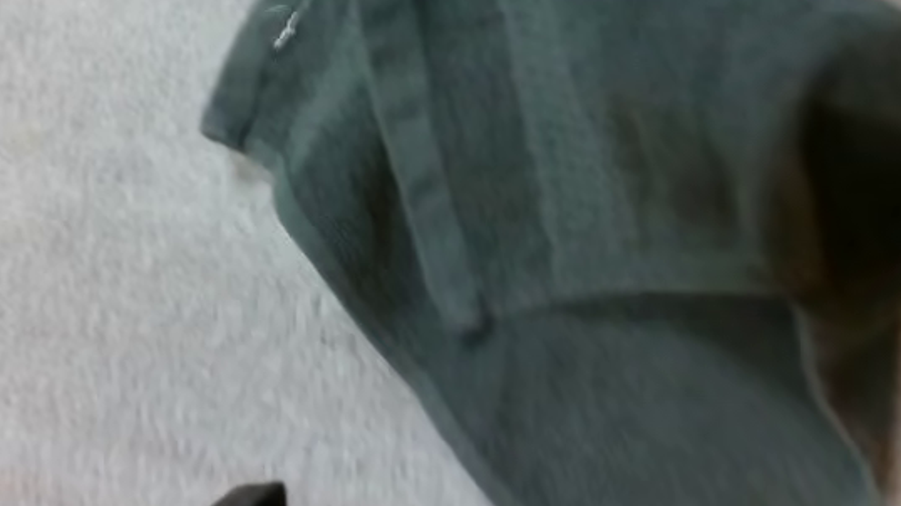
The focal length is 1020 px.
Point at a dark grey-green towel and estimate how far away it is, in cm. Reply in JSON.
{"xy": [597, 149], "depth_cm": 28.9}
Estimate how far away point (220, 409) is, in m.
0.374
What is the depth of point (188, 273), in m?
0.376
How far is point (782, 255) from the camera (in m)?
0.288
